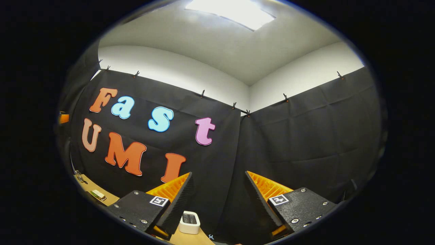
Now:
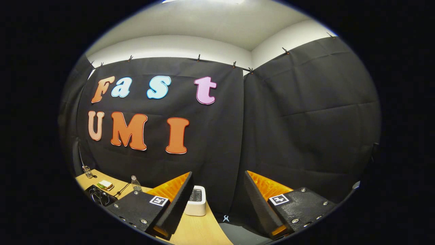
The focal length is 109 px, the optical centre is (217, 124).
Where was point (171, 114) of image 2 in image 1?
[170, 150]
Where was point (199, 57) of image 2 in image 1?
[203, 93]
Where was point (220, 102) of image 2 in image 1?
[216, 143]
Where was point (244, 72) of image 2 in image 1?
[241, 113]
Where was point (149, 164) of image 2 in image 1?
[142, 190]
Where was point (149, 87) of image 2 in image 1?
[150, 117]
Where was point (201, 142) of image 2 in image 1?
[194, 178]
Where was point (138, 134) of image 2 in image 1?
[134, 161]
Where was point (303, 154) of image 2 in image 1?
hidden
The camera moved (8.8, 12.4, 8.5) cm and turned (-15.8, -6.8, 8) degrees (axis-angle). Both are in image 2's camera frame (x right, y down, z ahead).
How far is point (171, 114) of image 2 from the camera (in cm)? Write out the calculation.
Match in image 1: (170, 150)
Lens distortion: too large to triangulate
Estimated depth ≈ 74.6 cm
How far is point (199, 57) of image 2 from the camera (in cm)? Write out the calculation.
Match in image 1: (203, 93)
Lens distortion: too large to triangulate
Estimated depth ≈ 91.4 cm
